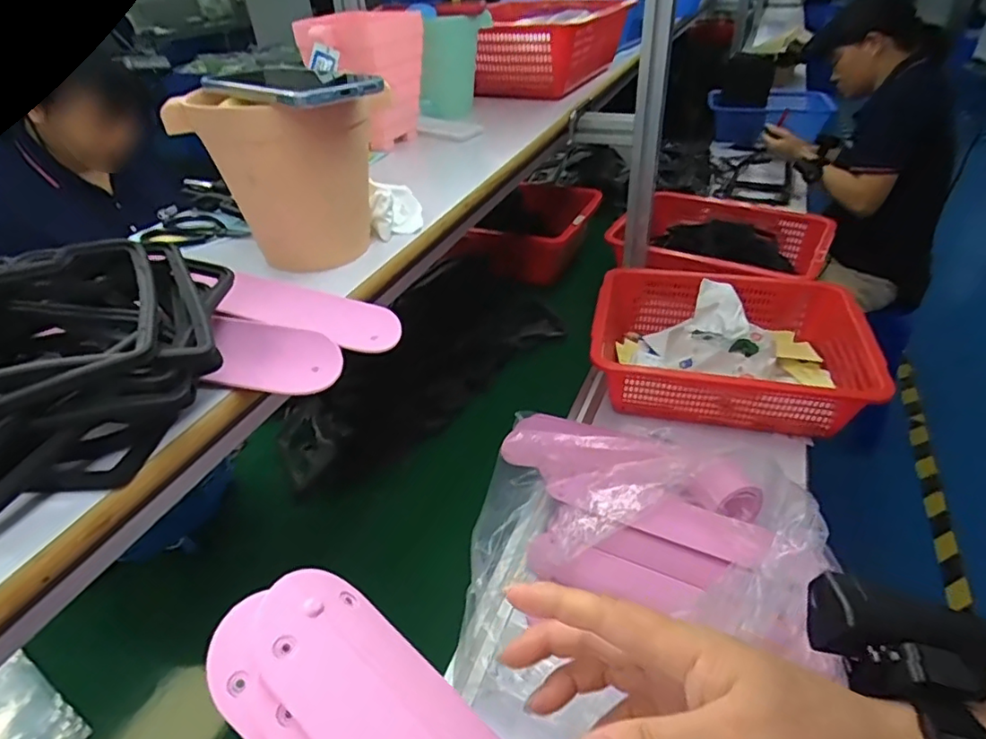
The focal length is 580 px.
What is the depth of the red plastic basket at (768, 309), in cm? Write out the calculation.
Edges: (589, 347), (895, 386)
True span parallel to the image plane ≈ 48.9 cm
Span in the image = sqrt((895 - 589)^2 + (386 - 347)^2) = 308 px
Depth = focal length * true span / span in the image = 580 * 48.9 / 308 = 92.1 cm
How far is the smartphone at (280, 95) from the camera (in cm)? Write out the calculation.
Edges: (201, 87), (385, 87)
True span parallel to the image plane ≈ 14.1 cm
Span in the image = 385 - 201 = 184 px
Depth = focal length * true span / span in the image = 580 * 14.1 / 184 = 44.4 cm
